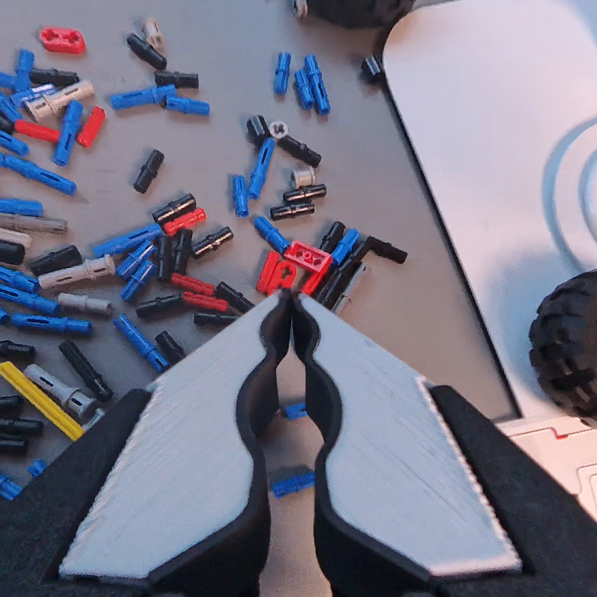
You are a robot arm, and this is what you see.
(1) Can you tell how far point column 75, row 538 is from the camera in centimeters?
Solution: 6.4cm
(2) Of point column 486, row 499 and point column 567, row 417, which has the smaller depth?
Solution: point column 486, row 499
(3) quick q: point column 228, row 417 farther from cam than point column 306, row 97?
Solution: no
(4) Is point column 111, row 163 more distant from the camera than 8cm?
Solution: yes
